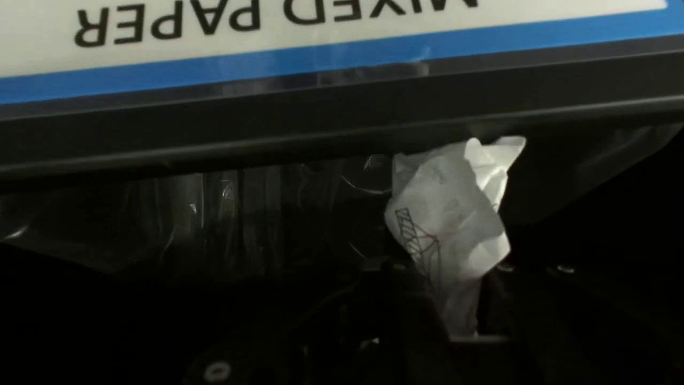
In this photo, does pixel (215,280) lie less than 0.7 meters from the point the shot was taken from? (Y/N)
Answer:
Y.
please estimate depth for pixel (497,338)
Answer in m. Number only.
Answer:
0.097
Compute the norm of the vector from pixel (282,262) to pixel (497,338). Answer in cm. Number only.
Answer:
42.5
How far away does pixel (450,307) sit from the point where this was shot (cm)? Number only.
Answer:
13.0
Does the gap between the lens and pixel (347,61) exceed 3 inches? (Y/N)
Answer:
Y.
